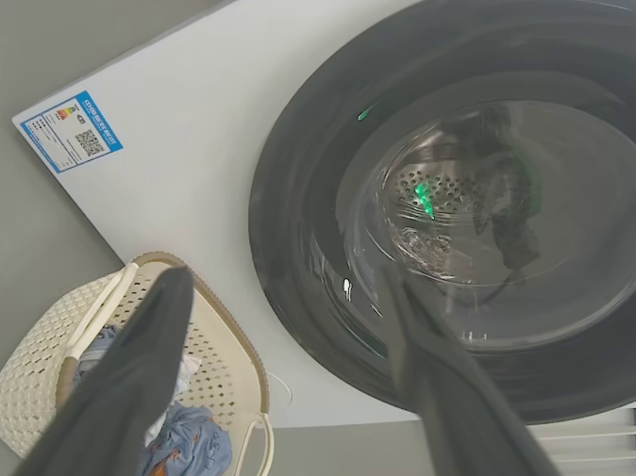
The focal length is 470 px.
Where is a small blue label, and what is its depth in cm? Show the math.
Pixel: (73, 137)
Endpoints: (56, 106), (85, 162)
Size in pixels = √((85 − 56)² + (162 − 106)²) = 63 px
Physical size ≈ 6.3 cm
Depth = focal length × physical size ÷ size in pixels = 470 × 6.3 ÷ 63 = 47.0 cm
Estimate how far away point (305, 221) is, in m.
0.444
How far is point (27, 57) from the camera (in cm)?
55.4
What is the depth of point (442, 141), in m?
0.447
